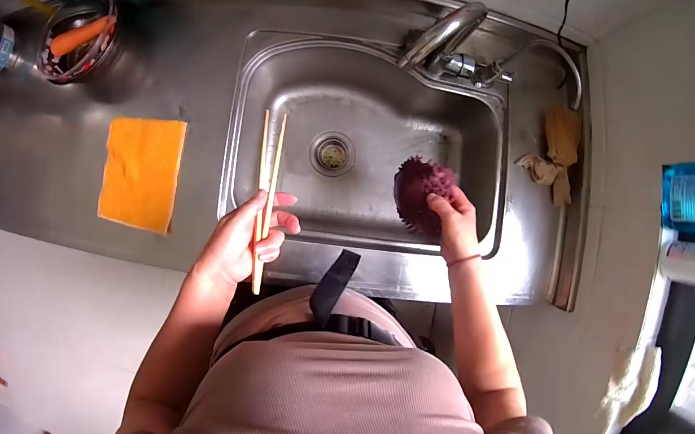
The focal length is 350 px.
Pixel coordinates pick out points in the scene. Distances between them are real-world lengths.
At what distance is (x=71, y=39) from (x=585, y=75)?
115.0 cm

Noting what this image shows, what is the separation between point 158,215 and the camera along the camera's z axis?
0.597 m

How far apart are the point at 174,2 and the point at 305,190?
0.554 m

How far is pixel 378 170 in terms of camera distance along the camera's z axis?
0.843 meters

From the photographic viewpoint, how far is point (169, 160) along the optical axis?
1.946ft

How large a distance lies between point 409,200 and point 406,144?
0.307 meters

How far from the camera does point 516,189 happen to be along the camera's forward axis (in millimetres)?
668

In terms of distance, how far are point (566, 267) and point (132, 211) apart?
0.924 meters

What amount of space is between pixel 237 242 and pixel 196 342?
13.6cm

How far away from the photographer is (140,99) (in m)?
0.609

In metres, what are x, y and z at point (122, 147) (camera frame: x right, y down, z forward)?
(-0.450, -0.141, 0.583)

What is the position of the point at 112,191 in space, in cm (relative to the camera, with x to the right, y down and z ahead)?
(-47.7, -5.1, 58.8)

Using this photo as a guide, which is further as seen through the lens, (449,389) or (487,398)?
(487,398)

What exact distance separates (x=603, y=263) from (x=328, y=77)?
2.322 ft

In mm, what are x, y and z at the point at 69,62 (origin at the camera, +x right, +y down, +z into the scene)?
(-631, -357, 545)

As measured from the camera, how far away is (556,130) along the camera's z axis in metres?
0.645

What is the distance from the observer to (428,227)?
1.822 ft

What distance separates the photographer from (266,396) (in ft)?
0.782

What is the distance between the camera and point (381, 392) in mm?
260
